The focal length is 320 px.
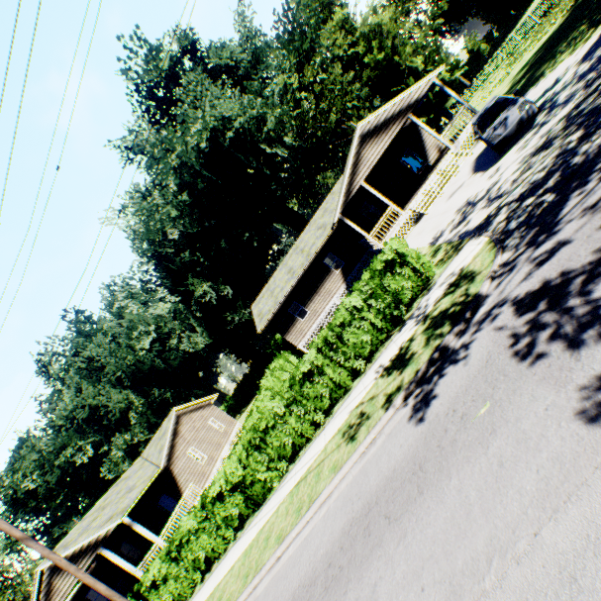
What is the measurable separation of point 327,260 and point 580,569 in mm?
63466

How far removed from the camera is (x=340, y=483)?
8072mm

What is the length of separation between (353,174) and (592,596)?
68.6 feet

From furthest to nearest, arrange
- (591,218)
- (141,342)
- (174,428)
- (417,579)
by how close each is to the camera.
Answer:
(141,342), (174,428), (591,218), (417,579)

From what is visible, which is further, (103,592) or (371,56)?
(371,56)

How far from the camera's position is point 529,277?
6.42 meters

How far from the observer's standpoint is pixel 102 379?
187 ft

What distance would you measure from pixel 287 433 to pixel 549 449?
9385mm

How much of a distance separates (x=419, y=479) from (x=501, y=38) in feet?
294

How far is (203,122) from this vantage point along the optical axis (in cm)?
3251

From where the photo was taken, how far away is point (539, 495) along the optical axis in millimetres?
3656

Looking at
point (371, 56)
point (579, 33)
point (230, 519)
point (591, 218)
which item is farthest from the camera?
point (371, 56)

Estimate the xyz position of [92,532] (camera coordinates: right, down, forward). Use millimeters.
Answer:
(-11739, 13111, 17954)

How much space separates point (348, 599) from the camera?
5296 millimetres

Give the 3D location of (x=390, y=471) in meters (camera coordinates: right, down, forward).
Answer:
(1.88, 3.56, 6.49)

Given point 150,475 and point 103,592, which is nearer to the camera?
point 103,592

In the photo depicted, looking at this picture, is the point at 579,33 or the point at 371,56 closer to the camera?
the point at 579,33

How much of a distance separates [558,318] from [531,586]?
3.75 meters

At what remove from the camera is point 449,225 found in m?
13.9

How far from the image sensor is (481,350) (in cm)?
637

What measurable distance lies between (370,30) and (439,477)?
51.8 m

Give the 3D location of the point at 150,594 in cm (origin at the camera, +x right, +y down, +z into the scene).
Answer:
(-621, 1217, 1305)

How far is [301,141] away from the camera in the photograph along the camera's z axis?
38629 millimetres
